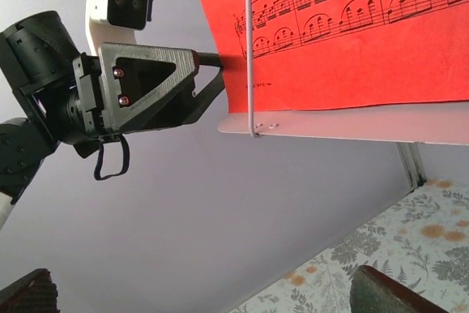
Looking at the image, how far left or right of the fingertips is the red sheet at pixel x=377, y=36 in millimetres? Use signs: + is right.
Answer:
75
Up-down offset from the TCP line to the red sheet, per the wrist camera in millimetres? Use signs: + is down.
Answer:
-58
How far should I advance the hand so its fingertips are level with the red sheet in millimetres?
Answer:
94
